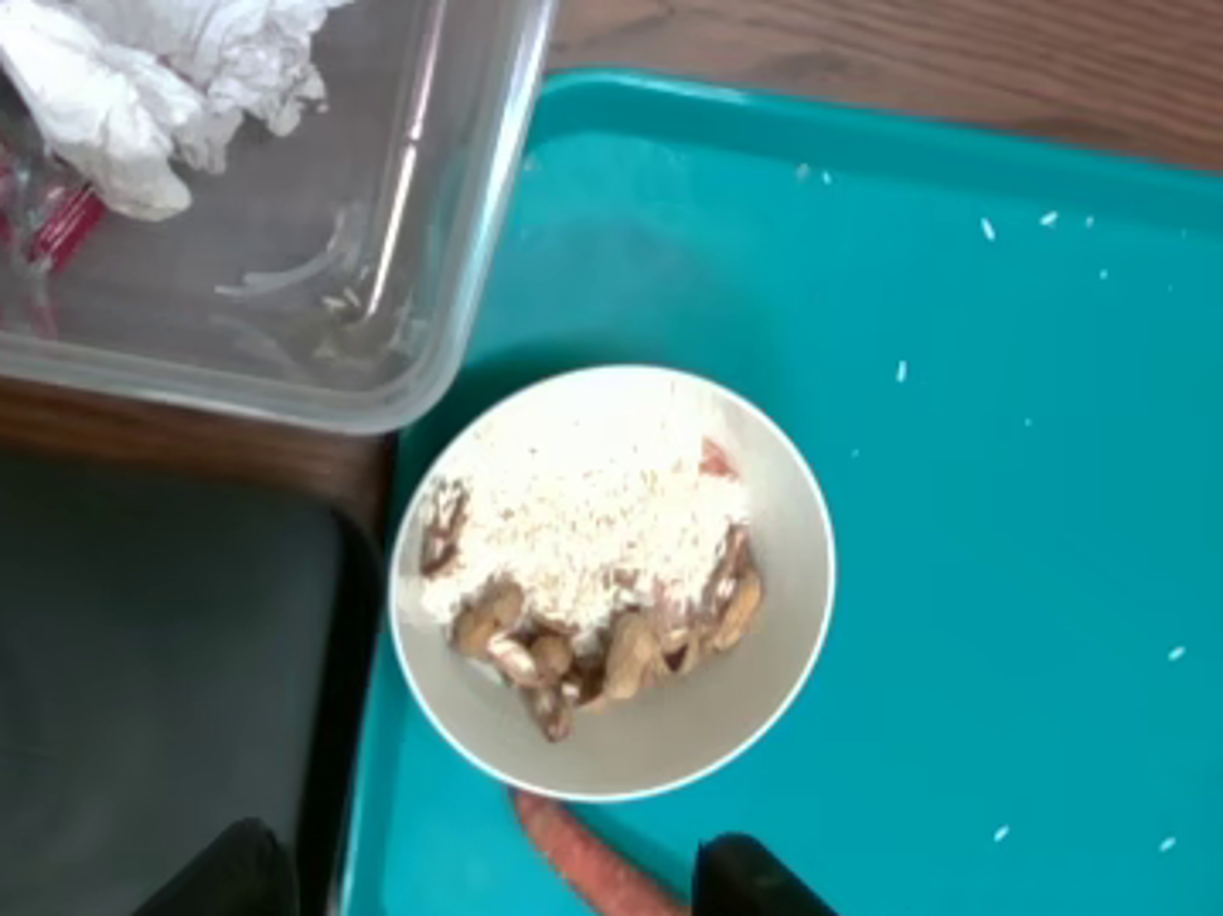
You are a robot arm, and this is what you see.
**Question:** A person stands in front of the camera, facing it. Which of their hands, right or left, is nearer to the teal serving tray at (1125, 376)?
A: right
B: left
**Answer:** B: left

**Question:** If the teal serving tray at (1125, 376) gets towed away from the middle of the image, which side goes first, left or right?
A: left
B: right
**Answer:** B: right

